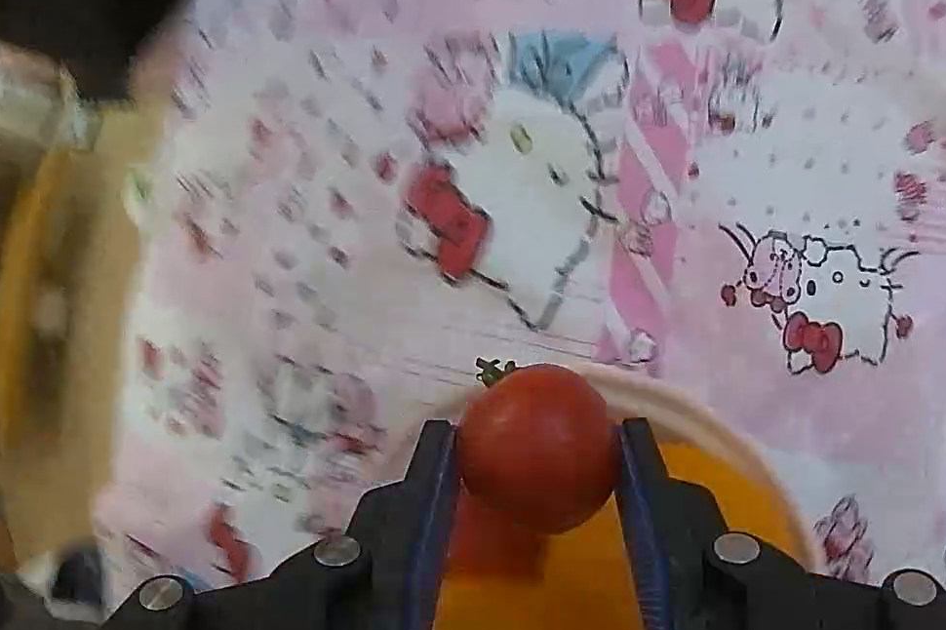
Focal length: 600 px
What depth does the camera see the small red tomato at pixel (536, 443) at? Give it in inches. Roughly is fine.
4 inches
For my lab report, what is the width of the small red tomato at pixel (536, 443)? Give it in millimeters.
30 millimeters
